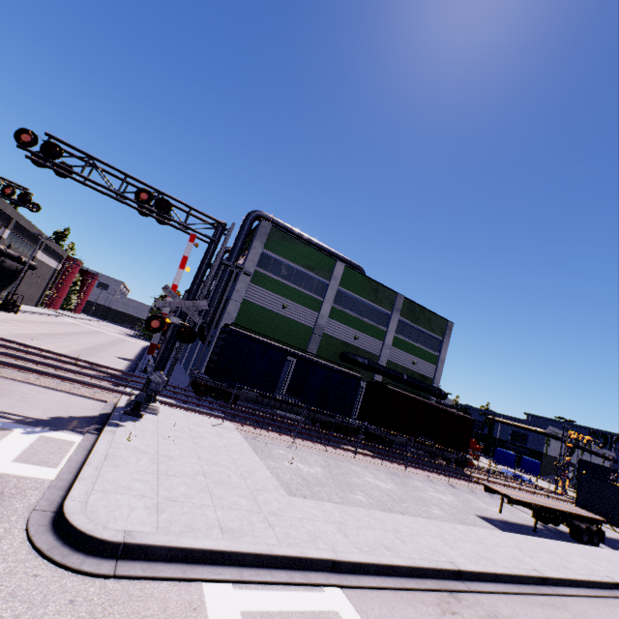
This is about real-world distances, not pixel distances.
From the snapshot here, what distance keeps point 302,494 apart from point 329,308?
19475 millimetres

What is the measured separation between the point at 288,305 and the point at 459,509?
18485 millimetres

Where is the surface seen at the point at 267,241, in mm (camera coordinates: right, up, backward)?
(-3675, 5955, -27031)

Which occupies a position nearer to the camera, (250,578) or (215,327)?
(250,578)

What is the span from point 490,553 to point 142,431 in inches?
478

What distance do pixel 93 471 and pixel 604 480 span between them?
31245 mm

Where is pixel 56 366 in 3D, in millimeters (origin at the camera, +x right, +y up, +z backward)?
(-12220, -2734, -14953)

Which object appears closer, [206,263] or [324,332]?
[206,263]

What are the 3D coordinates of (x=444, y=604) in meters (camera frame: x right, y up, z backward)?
(2.98, -6.51, -6.84)

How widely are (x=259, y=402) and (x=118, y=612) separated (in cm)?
1700

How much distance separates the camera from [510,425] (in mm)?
71750

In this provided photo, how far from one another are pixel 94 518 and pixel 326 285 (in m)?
25.5

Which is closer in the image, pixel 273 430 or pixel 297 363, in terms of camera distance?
pixel 273 430

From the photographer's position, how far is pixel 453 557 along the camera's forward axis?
28.8ft

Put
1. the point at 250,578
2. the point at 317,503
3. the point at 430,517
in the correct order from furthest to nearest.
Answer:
the point at 430,517, the point at 317,503, the point at 250,578

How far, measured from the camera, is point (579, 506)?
74.6 ft

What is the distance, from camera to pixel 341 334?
97.9 feet

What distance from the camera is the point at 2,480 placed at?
5918 mm

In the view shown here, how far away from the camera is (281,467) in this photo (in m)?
13.2

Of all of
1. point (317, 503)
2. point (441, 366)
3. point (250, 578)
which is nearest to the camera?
point (250, 578)

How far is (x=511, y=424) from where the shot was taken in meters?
71.5

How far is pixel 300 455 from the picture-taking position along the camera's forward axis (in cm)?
1533

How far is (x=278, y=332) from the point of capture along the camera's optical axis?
88.5 feet
